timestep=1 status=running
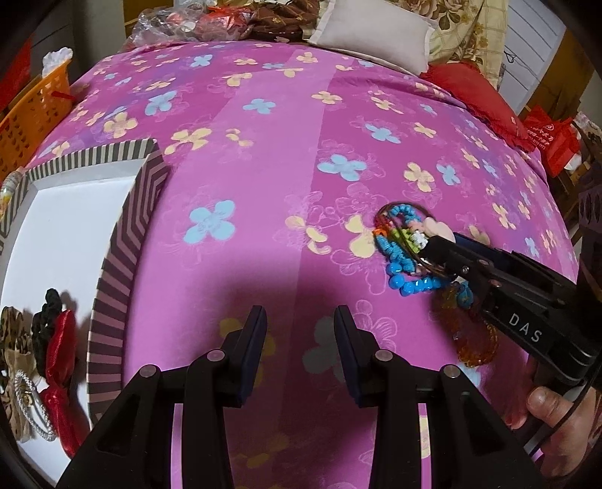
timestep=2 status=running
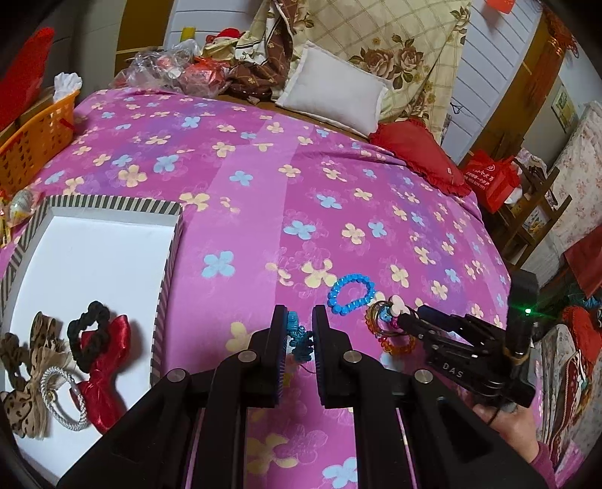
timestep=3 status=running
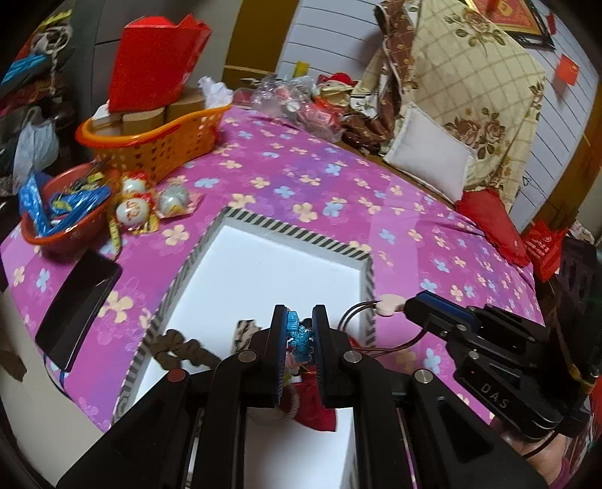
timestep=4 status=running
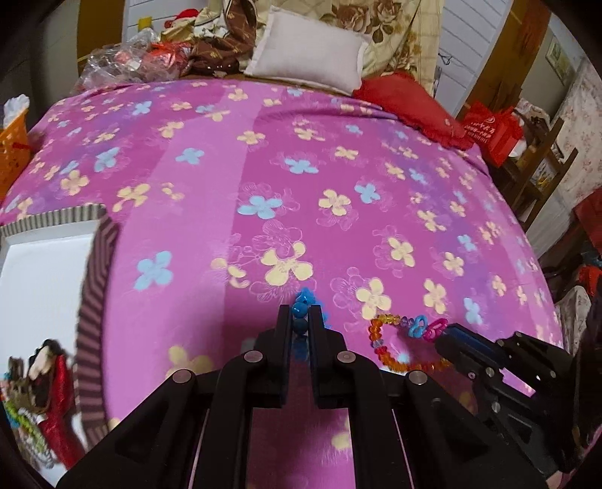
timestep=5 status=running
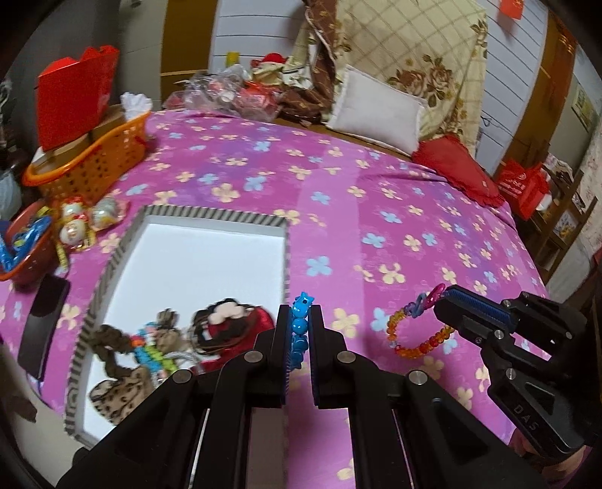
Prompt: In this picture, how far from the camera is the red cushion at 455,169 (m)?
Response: About 0.681 metres

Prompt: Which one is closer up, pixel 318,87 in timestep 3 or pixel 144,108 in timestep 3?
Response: Pixel 144,108 in timestep 3

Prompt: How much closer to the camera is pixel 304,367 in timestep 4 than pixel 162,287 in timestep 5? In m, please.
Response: 0.090 metres

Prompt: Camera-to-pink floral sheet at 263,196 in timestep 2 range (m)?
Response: About 0.331 metres

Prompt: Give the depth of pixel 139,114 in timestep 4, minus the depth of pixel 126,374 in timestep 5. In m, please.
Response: 0.141 metres

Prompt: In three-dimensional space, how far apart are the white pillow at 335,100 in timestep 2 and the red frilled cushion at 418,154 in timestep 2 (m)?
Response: About 0.363 metres

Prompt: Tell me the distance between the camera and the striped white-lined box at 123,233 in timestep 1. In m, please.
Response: About 0.107 metres

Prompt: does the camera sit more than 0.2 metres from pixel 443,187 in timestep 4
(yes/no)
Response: Yes

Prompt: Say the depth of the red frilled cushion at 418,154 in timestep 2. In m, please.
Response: About 0.665 metres

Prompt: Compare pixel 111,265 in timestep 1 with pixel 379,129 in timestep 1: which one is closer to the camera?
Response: Pixel 111,265 in timestep 1

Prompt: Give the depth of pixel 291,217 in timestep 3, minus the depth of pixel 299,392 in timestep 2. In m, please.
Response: 0.203 metres

